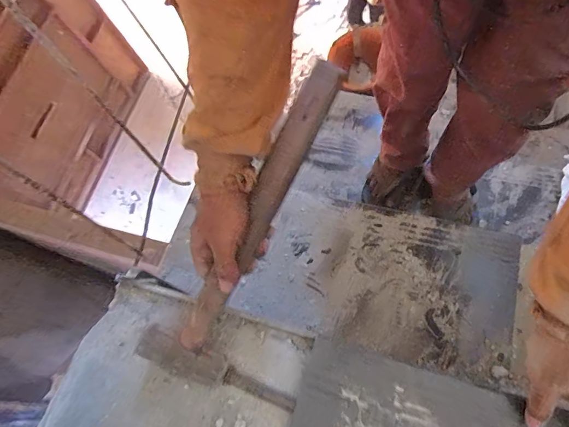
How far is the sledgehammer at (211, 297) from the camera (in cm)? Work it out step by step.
Edge pixels: (318, 60), (266, 401)
Actual span across the view: about 37.2 cm
Apparent span = sqrt((318 - 266)^2 + (401 - 60)^2) = 345 px
Focal length: about 370 px
Depth = focal length * actual span / apparent span = 370 * 37.2 / 345 = 39.9 cm
